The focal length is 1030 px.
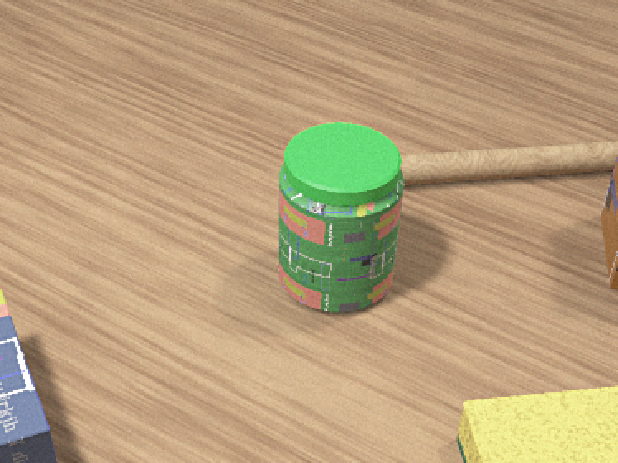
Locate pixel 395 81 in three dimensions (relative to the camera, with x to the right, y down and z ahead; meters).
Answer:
(0.084, -0.144, 0.996)

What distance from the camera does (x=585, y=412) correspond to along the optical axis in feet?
2.09

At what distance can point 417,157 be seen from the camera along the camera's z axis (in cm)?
85.9

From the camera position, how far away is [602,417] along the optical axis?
63.4 cm

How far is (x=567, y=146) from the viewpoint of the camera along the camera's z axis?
2.883 ft

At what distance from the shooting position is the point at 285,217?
28.29 inches

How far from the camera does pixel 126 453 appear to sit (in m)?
0.65

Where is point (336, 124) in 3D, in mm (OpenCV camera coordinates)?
(19, -76, 735)

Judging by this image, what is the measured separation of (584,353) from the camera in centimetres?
72.8

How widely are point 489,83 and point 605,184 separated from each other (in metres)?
0.17

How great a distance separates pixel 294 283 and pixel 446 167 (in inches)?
7.56

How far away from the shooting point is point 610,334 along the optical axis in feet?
2.44
